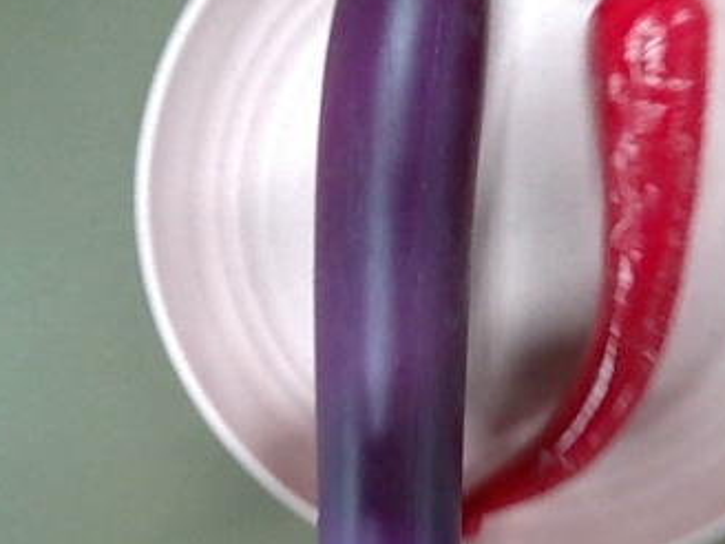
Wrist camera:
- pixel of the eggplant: (398, 310)
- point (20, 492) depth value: 29.5cm
